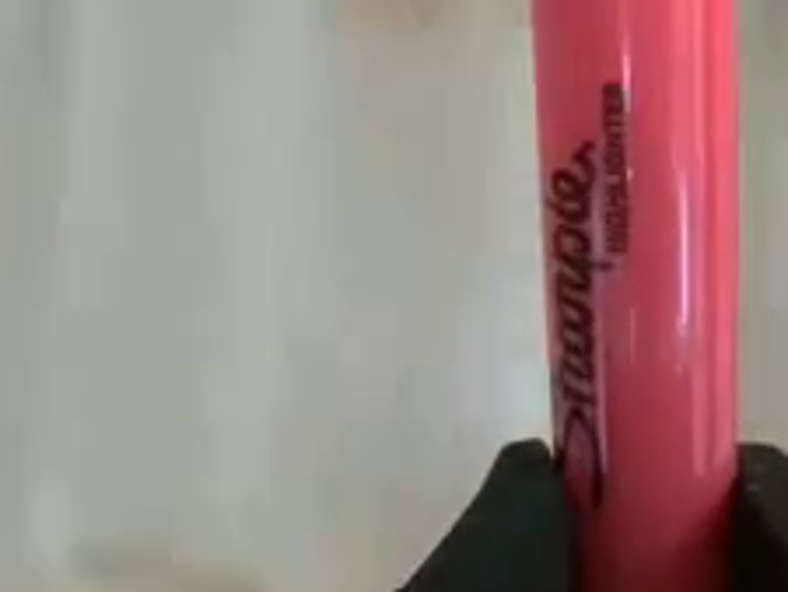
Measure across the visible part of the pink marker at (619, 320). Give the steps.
Physical size ≈ 1.5 cm
Edge pixels: (551, 322), (733, 319)
Size in the image = √((733 − 551)² + (322 − 319)²) = 182 px
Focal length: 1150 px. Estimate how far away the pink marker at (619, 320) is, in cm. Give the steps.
Depth = focal length × physical size / size in the image = 1150 × 1.5 / 182 = 9.5 cm
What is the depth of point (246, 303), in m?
0.186
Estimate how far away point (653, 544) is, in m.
0.094
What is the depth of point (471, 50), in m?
0.186
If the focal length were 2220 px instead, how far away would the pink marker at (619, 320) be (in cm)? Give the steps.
Depth = focal length × physical size / size in the image = 2220 × 1.5 / 182 = 18.3 cm
